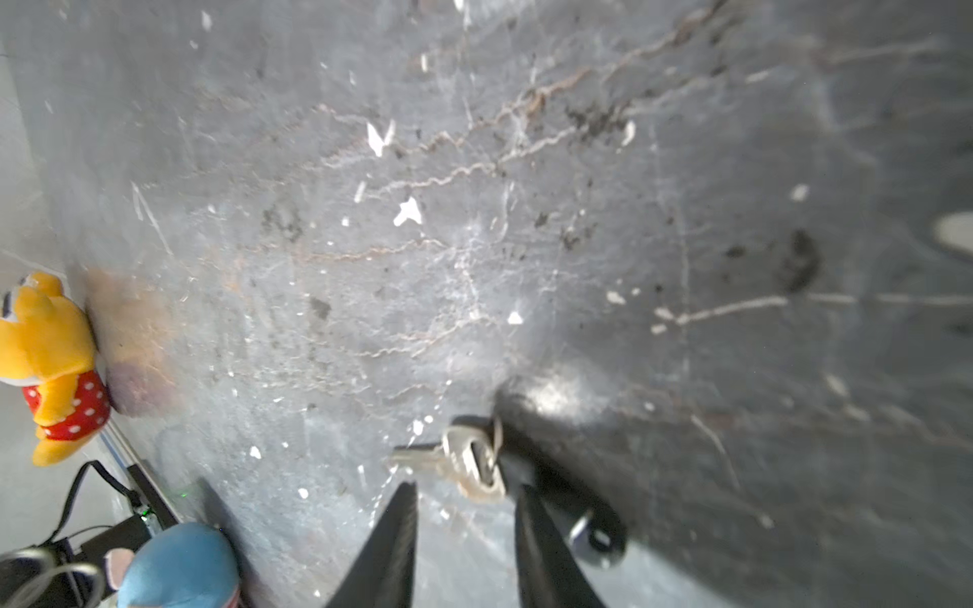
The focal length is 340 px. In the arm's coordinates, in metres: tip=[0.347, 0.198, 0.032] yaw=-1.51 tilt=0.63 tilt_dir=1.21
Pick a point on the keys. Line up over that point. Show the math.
Keys: pixel (466, 460)
Going straight down, the gripper lands at: (492, 462)
Offset right in the picture ≈ -0.010 m
Offset up in the picture ≈ -0.003 m
Picture right, in the arm's axes = (cos(yaw), sin(yaw)) = (cos(-1.51), sin(-1.51)) = (0.061, -0.998)
Picture up, in the arm's axes = (-sin(yaw), cos(yaw)) = (0.998, 0.061)
Move = offset right · picture right + offset up · picture up = -0.010 · (0.061, -0.998) + (-0.003) · (0.998, 0.061) = (-0.004, 0.010) m
New position = tip + move = (0.347, 0.198) + (-0.004, 0.010) = (0.343, 0.208) m
Distance to move = √((-0.004)² + 0.010²) = 0.011 m
Lined up to begin with (within 0.02 m)? 0.011 < 0.02, so yes
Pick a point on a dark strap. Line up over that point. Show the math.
Dark strap: pixel (574, 500)
Going straight down, the gripper lands at: (492, 462)
Offset right in the picture ≈ 0.025 m
Offset up in the picture ≈ -0.002 m
Picture right, in the arm's axes = (cos(yaw), sin(yaw)) = (cos(-1.51), sin(-1.51)) = (0.061, -0.998)
Picture up, in the arm's axes = (-sin(yaw), cos(yaw)) = (0.998, 0.061)
Move = offset right · picture right + offset up · picture up = 0.025 · (0.061, -0.998) + (-0.002) · (0.998, 0.061) = (0.000, -0.025) m
New position = tip + move = (0.347, 0.198) + (0.000, -0.025) = (0.347, 0.173) m
Distance to move = √(0.000² + (-0.025)²) = 0.025 m
Lined up to begin with (within 0.02 m)? 0.025 ≥ 0.02, so no
